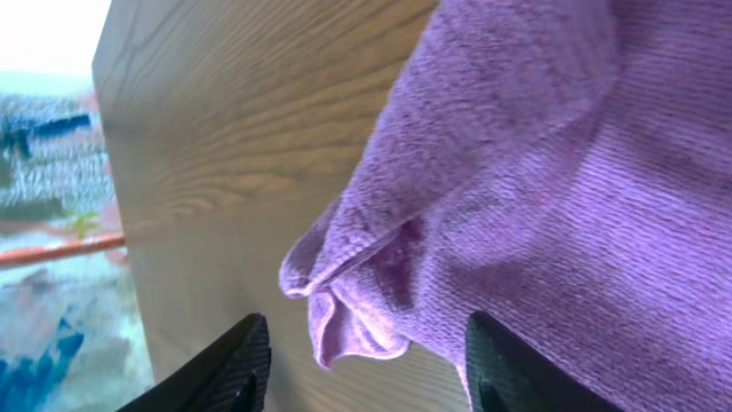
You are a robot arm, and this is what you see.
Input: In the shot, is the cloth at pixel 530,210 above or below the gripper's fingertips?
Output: Above.
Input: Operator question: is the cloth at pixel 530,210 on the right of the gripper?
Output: yes
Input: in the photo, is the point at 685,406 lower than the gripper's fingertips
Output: Yes.
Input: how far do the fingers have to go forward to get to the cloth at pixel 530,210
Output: Approx. 56 mm.
